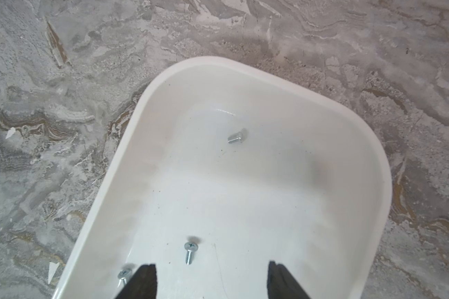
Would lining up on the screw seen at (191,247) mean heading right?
no
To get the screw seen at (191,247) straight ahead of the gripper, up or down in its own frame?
down
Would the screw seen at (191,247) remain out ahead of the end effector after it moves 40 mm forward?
yes
